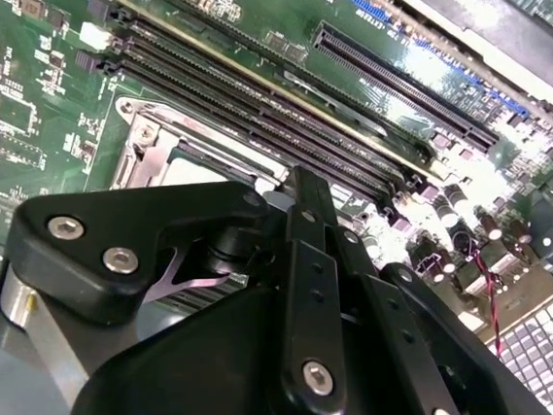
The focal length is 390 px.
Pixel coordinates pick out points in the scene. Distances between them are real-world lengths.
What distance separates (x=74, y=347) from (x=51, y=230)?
0.072 ft

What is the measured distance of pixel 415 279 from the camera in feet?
0.41

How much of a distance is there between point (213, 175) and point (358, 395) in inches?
5.09

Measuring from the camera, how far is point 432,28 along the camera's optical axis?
8.9cm

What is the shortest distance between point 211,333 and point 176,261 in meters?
0.03

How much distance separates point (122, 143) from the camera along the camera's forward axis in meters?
0.18

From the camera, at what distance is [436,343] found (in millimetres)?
105

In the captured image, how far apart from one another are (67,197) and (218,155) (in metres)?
0.10

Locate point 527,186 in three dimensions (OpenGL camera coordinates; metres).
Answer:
(0.124, 0.011, -0.188)

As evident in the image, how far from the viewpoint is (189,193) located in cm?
10.4

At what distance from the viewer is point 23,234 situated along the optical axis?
0.07m

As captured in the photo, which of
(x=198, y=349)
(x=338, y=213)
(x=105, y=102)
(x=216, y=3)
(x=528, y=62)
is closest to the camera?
(x=198, y=349)

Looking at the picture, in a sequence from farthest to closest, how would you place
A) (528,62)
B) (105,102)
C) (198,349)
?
1. (105,102)
2. (528,62)
3. (198,349)

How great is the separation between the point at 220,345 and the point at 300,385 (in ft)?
0.06

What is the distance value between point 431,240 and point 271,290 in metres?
0.15

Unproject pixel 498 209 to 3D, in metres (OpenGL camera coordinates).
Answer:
(0.114, -0.001, -0.196)

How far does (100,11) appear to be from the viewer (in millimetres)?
135

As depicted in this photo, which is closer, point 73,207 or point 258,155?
point 73,207

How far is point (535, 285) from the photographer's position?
189mm

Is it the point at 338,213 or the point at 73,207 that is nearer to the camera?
the point at 73,207

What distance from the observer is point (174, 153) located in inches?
7.12

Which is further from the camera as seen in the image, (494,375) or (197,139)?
(197,139)

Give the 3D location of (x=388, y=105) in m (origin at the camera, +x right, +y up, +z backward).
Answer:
(0.049, 0.044, -0.168)
